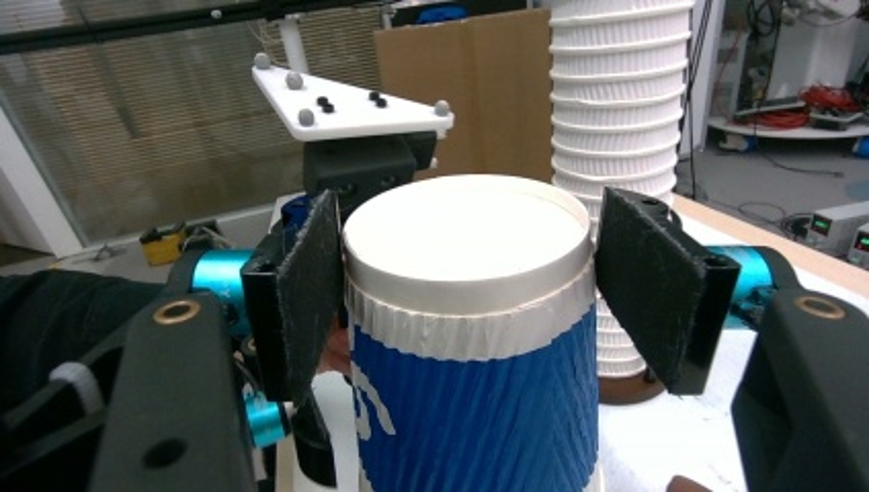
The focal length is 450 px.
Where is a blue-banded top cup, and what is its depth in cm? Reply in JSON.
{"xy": [468, 244], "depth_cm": 9.1}
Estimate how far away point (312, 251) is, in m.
0.084
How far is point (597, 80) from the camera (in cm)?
25.2
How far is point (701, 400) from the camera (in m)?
0.323
